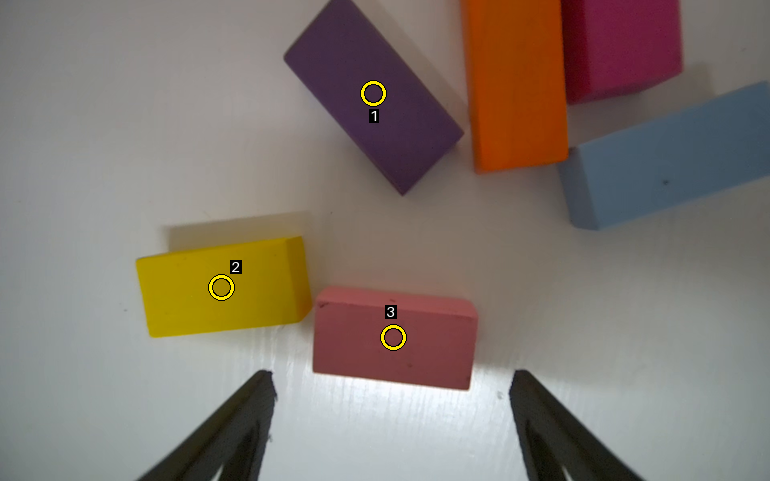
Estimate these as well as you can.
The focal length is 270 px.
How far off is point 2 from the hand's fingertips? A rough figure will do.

About 0.07 metres.

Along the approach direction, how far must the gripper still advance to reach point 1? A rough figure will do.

Roughly 0.04 metres ahead of the tips.

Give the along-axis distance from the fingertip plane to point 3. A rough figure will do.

Approx. 0.01 metres.

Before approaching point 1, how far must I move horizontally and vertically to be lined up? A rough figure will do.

The move is 0.01 metres left and 0.09 metres up.

